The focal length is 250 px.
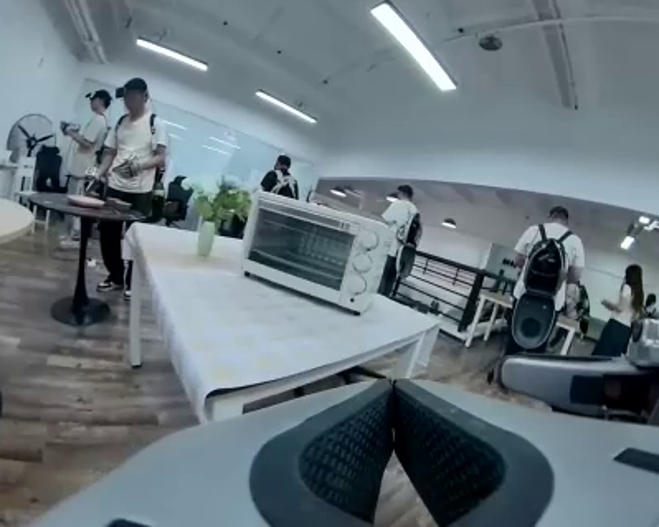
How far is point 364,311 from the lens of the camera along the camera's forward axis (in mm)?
806

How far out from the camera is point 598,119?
185.4 cm

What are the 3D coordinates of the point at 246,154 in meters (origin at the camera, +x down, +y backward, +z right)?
(-2.440, -5.505, -1.945)

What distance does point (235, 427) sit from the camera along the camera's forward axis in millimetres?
75

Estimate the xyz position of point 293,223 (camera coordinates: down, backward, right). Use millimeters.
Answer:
(-122, -782, -114)

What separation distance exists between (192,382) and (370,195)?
582.8 cm

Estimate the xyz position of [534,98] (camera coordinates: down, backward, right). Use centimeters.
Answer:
(-262.7, -256.4, 299.1)

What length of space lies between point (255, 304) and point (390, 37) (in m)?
4.318

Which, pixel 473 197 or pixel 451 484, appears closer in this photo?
pixel 451 484

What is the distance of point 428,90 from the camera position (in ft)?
12.502

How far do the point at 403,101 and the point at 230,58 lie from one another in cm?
378.4

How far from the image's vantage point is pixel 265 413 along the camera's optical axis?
8.4 cm

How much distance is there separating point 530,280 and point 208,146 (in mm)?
6127

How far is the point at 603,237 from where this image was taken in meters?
2.712

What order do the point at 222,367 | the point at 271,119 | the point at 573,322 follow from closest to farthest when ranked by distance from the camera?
the point at 222,367 < the point at 573,322 < the point at 271,119

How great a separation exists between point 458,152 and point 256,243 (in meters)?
4.196

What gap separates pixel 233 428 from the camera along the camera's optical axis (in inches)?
2.93

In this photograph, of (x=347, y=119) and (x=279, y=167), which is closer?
(x=279, y=167)

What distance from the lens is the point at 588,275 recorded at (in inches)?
115.21

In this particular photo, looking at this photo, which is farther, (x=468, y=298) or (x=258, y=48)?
(x=258, y=48)

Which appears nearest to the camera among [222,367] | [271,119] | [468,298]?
[222,367]

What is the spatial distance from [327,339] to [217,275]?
0.445 m

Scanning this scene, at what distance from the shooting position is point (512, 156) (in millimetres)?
2953
